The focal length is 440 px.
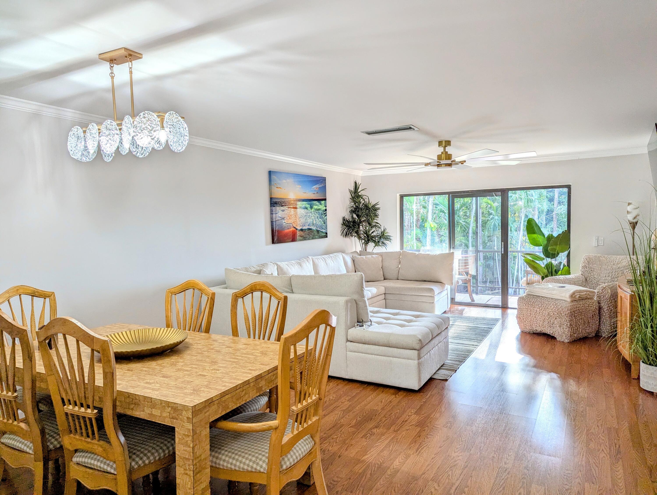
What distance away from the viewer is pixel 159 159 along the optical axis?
14.6ft

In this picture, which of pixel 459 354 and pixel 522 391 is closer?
pixel 522 391

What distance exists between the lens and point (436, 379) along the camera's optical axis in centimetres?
398

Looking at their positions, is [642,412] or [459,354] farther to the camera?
[459,354]

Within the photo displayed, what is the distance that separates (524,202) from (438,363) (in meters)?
4.04

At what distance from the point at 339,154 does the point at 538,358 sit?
11.7 feet

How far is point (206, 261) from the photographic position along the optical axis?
16.4 ft

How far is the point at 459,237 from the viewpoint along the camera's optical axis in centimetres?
762

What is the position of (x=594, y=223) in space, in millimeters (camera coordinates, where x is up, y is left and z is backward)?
(361, -3928, -6527)

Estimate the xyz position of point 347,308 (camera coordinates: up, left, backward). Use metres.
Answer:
(-0.53, -0.17, -3.87)

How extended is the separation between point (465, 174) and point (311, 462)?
6.32m

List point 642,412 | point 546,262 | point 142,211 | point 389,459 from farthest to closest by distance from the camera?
1. point 546,262
2. point 142,211
3. point 642,412
4. point 389,459

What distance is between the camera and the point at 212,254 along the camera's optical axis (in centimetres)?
509

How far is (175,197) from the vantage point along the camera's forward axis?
4.61 meters

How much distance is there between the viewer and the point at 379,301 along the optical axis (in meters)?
6.42

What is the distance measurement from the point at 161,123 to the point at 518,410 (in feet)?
10.3

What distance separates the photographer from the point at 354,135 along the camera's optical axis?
15.9 ft

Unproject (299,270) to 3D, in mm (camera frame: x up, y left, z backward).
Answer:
(-295, 383, -5742)

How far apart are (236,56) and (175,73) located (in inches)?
20.3

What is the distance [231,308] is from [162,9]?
68.1 inches

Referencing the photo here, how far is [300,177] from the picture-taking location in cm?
659

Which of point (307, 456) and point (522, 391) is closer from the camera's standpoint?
point (307, 456)

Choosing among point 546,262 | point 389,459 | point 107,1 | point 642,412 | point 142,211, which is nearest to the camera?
point 107,1
